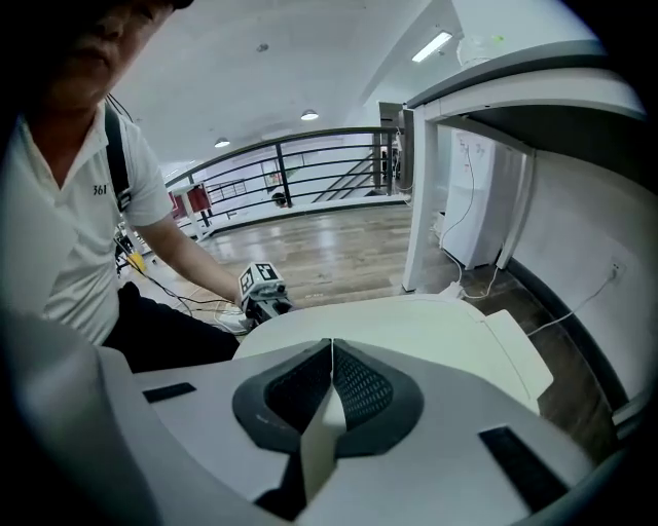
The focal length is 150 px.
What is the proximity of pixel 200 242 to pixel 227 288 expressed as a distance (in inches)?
81.87

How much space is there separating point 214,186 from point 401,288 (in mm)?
2631

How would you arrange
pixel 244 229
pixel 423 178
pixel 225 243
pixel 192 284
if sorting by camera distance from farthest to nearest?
pixel 244 229
pixel 225 243
pixel 192 284
pixel 423 178

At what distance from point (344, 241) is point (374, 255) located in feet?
0.97

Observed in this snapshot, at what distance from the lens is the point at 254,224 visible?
195.2 centimetres

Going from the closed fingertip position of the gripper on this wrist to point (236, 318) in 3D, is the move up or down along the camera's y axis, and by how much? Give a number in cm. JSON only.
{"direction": "down", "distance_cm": 19.7}

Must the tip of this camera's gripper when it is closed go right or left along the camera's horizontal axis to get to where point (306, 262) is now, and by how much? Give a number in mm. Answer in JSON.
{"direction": "left", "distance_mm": 157}

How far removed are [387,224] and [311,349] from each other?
1.49 meters

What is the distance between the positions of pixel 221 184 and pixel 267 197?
0.72m

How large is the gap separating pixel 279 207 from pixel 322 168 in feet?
2.62

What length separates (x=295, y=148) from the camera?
5.578 feet

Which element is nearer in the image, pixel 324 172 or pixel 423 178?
pixel 423 178

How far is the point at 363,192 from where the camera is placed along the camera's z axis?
2.12 meters

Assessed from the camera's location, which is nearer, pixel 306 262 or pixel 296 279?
pixel 296 279

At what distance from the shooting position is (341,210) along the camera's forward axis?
1950mm

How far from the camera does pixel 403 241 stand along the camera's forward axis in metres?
1.10

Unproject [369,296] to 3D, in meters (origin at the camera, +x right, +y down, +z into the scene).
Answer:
(0.177, 0.148, 0.711)

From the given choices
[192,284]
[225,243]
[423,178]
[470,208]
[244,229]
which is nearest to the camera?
[423,178]

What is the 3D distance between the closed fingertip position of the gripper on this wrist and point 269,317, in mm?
218

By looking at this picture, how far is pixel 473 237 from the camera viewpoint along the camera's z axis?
654mm

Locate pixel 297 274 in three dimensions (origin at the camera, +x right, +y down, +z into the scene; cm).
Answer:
(-20.4, 5.9, 91.4)

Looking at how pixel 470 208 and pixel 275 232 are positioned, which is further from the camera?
pixel 275 232

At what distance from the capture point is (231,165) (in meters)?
1.70

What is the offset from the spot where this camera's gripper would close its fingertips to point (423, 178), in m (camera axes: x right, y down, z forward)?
(0.302, -0.334, 0.317)

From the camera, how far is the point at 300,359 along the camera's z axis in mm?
78

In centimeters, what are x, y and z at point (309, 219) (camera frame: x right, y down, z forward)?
(-25.5, -53.4, 177.0)

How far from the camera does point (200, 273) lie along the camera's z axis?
0.30 m
